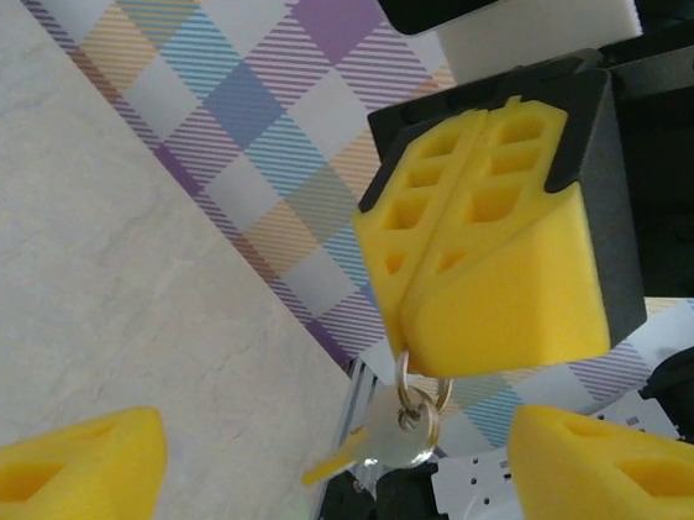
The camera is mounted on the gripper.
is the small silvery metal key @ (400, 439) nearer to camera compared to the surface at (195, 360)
Yes
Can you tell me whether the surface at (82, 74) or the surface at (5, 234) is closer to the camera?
The surface at (5, 234)
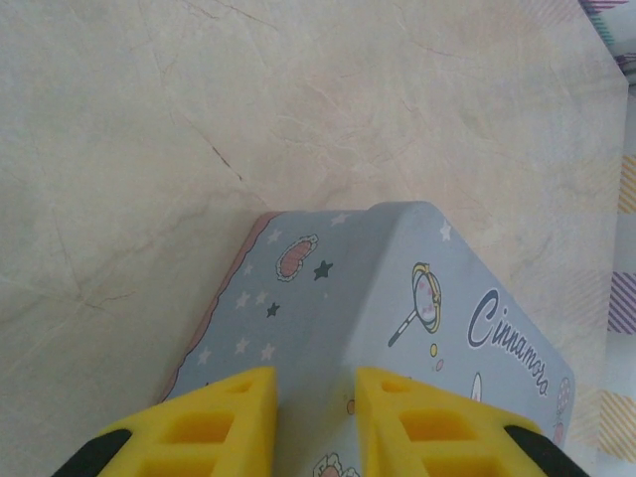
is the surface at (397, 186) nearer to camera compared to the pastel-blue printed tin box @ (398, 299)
No
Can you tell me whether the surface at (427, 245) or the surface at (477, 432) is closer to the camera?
The surface at (477, 432)
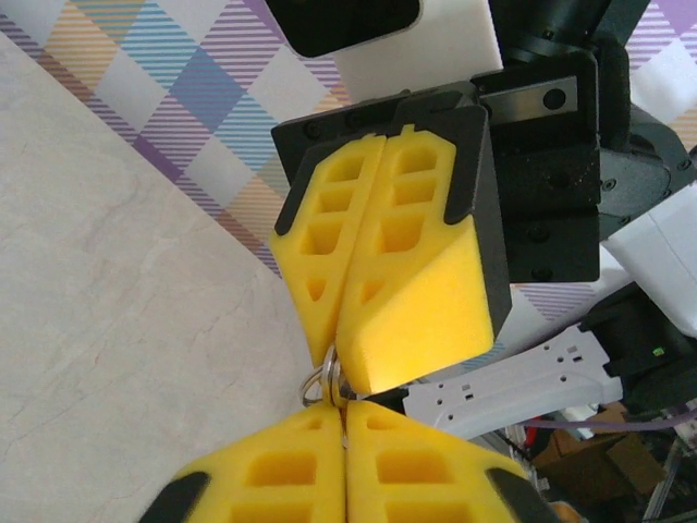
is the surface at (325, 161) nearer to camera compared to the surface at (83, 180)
Yes
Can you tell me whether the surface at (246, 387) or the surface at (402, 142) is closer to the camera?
The surface at (402, 142)
